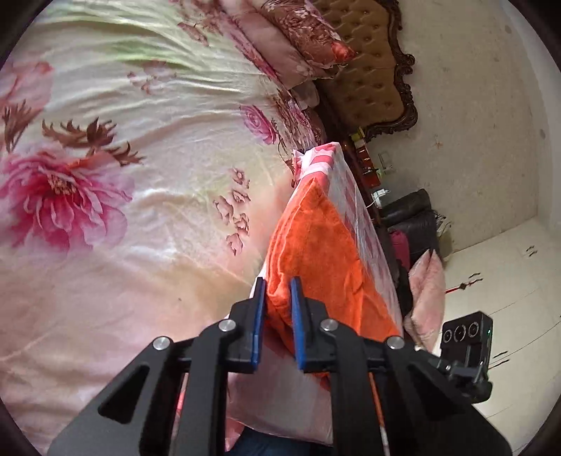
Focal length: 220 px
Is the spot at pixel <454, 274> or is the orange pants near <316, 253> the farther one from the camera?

the spot at pixel <454, 274>

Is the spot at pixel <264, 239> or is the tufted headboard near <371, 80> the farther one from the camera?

the tufted headboard near <371, 80>

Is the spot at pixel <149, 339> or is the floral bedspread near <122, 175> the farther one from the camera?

the floral bedspread near <122, 175>

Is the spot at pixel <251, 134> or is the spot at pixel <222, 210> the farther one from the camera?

the spot at pixel <251, 134>

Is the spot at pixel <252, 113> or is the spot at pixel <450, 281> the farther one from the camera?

the spot at pixel <450, 281>

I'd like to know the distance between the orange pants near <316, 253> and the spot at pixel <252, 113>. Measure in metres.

0.403 metres

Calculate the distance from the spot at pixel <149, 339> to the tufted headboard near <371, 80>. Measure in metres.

1.541 metres

